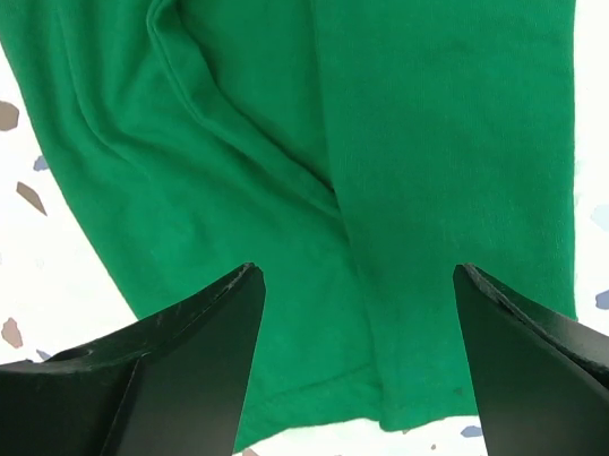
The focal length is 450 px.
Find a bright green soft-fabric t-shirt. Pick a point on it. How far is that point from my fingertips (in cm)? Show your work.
Where the fingertips would meet: pixel (356, 273), depth: about 14.9 cm
Bright green soft-fabric t-shirt: pixel (341, 117), depth: about 17.4 cm
Forward = object depth - fingertip depth = 17.4 - 14.9 = 2.5 cm
Right of the fingertips: about -0.6 cm
Down from the fingertips: about -5.8 cm
Distance = sqrt(forward^2 + right^2 + down^2) = sqrt(2.5^2 + (-0.6)^2 + (-5.8)^2) = 6.3 cm
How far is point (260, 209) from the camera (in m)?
0.194
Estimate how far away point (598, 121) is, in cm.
17.2
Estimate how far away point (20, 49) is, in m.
0.171
